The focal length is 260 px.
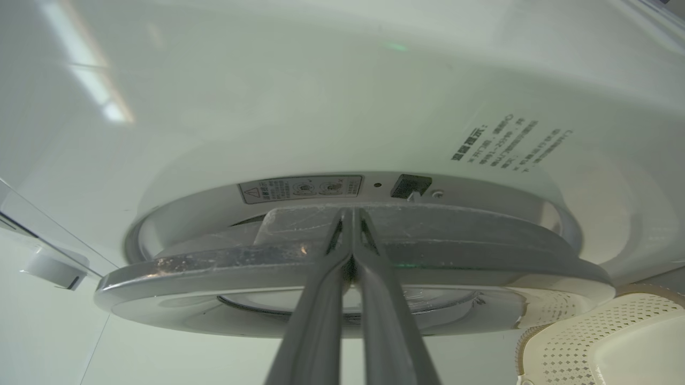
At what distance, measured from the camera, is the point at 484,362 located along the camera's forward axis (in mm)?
632

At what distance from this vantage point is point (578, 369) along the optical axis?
37.8 cm

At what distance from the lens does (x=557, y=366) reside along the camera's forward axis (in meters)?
0.385

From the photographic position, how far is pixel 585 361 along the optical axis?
37.3cm

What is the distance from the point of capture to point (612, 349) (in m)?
0.344
